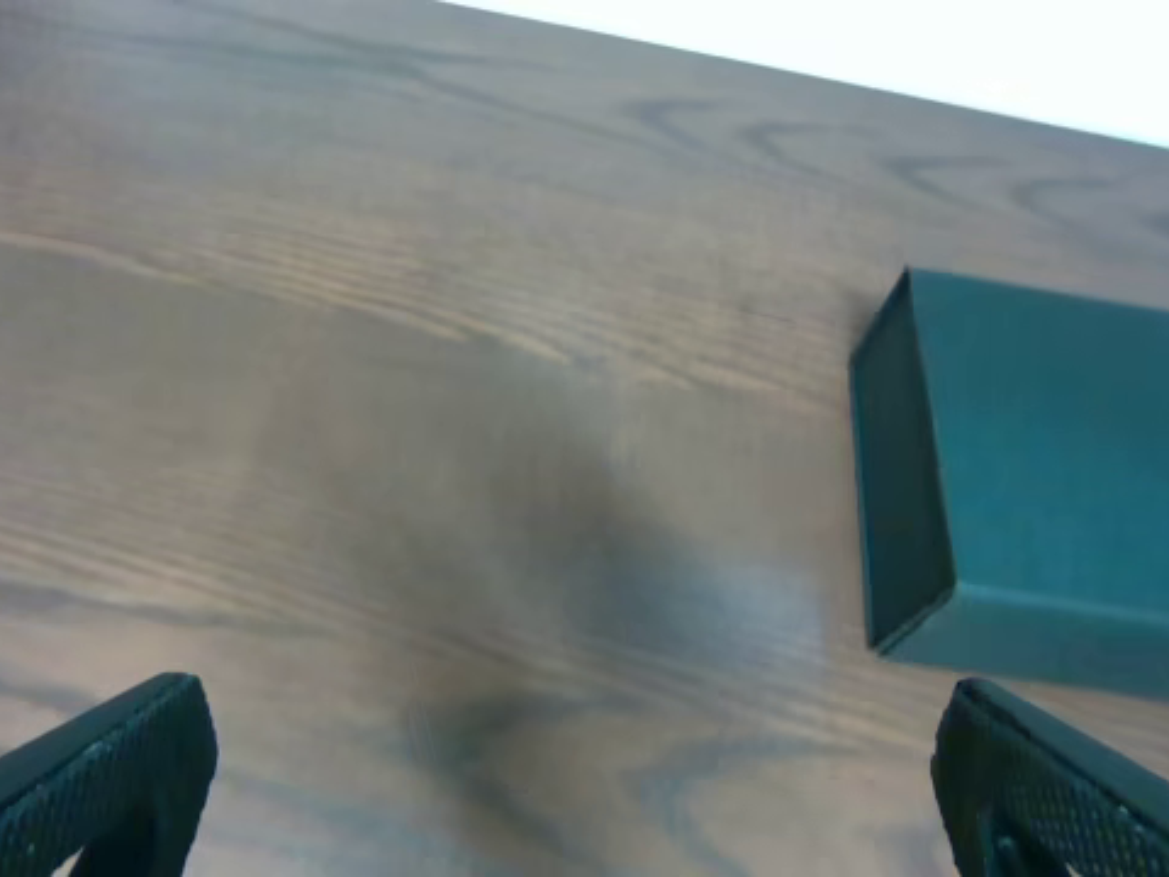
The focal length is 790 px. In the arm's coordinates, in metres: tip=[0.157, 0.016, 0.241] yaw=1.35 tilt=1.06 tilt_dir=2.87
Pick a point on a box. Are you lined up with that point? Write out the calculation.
Box: pixel (1102, 439)
Where the gripper would land, going straight down: below the picture
Error right in the picture ~ 0.256 m
Error up in the picture ~ 0.173 m
Picture right, in the arm's axes = (cos(yaw), sin(yaw)) = (cos(1.35), sin(1.35)) = (0.219, 0.976)
Picture up, in the arm's axes = (-sin(yaw), cos(yaw)) = (-0.976, 0.219)
Move = error right * picture right + error up * picture up = 0.256 * (0.219, 0.976) + 0.173 * (-0.976, 0.219) = (-0.113, 0.288) m
New position = tip + move = (0.157, 0.016) + (-0.113, 0.288) = (0.044, 0.304) m
Length of the move = sqrt((-0.113)**2 + 0.288**2) = 0.309 m
Lined up (within 0.02 m)? 0.309 >= 0.02, so no
